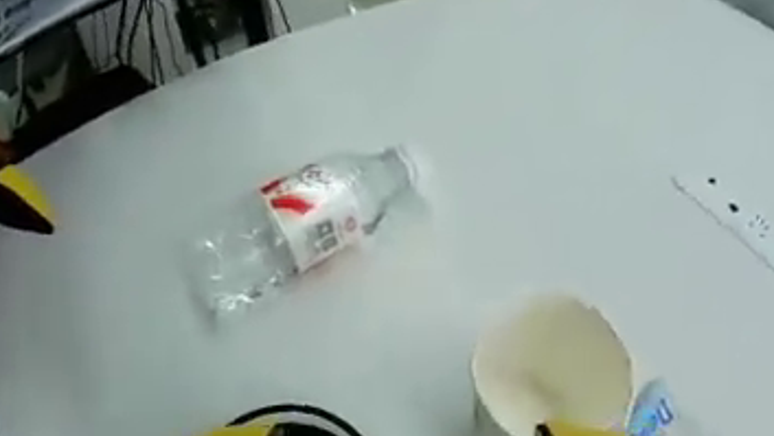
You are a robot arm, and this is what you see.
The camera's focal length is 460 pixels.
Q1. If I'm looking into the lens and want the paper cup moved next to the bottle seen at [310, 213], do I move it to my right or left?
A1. Right.

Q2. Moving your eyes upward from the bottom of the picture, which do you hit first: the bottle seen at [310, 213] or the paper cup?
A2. The paper cup.

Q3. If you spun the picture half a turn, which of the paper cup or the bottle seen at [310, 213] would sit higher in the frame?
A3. The paper cup.

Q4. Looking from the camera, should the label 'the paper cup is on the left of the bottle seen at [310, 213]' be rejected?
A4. Yes.

